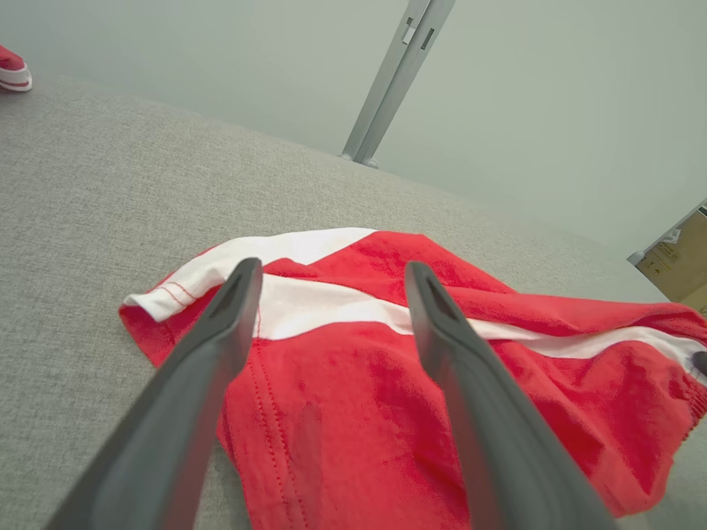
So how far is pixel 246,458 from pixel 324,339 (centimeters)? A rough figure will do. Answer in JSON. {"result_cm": 6}
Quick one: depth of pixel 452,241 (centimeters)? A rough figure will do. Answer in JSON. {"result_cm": 34}
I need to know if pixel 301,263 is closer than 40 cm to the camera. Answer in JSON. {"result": true}
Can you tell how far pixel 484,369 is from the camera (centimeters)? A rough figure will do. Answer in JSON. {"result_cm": 8}
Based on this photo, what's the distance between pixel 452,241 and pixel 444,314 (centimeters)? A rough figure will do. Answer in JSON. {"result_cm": 26}
